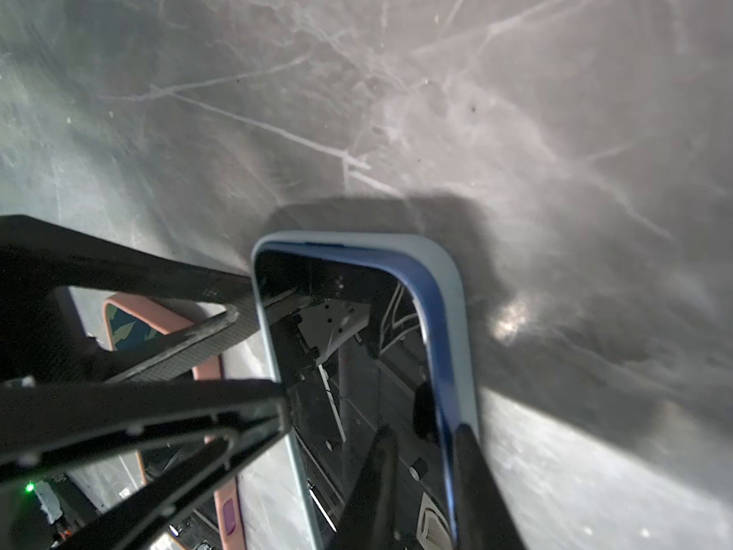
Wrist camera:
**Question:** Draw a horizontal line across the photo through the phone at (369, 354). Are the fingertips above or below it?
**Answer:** below

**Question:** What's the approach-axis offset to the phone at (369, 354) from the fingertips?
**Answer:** 2.3 cm

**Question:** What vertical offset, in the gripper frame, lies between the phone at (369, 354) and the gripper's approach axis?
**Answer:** 0.5 cm up

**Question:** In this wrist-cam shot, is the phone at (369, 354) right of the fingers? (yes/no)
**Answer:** no

